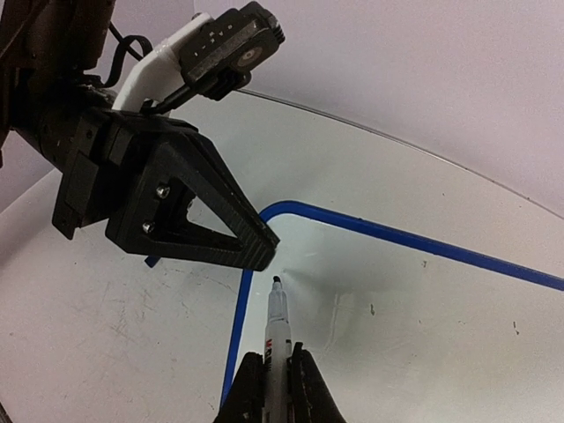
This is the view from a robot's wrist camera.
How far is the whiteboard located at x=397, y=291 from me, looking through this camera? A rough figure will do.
The scene depth at the whiteboard located at x=397, y=291 is 14 cm.
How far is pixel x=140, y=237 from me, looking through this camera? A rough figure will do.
The scene depth at pixel x=140, y=237 is 15 cm.
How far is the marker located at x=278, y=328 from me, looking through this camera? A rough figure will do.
The scene depth at the marker located at x=278, y=328 is 11 cm.
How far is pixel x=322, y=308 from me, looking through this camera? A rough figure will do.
The scene depth at pixel x=322, y=308 is 16 cm.
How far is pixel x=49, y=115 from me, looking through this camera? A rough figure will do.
The scene depth at pixel x=49, y=115 is 14 cm.
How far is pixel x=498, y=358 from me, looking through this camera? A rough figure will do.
The scene depth at pixel x=498, y=358 is 13 cm.
